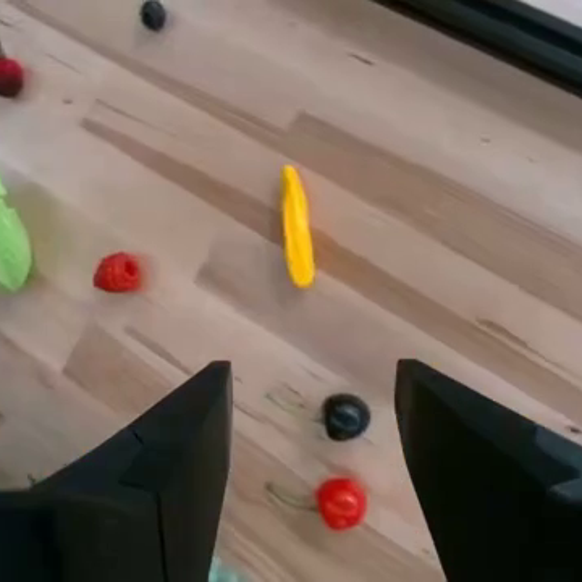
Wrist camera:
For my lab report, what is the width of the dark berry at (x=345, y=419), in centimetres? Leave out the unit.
2.4

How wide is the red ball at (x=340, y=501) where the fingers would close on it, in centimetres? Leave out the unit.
2.6

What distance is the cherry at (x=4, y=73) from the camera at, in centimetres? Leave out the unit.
31.4

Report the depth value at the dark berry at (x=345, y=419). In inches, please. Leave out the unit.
10.3

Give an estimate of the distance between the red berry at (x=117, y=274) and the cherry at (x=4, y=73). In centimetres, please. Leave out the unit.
14.6

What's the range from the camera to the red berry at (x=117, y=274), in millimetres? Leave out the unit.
291

